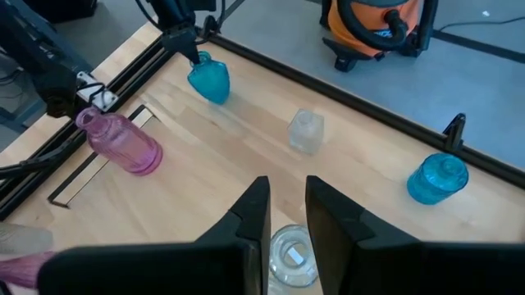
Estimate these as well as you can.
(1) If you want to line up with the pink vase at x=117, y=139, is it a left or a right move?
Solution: left
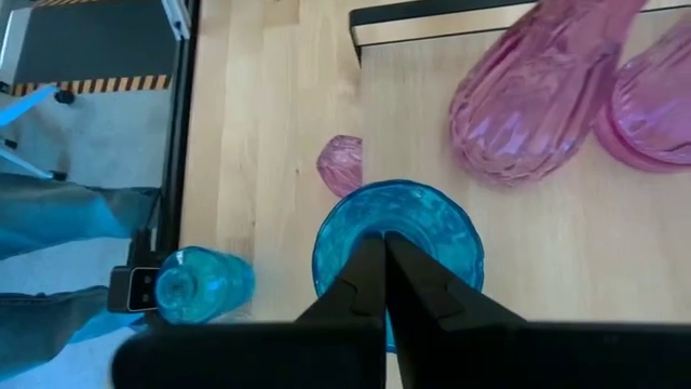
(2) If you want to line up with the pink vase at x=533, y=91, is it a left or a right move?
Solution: right
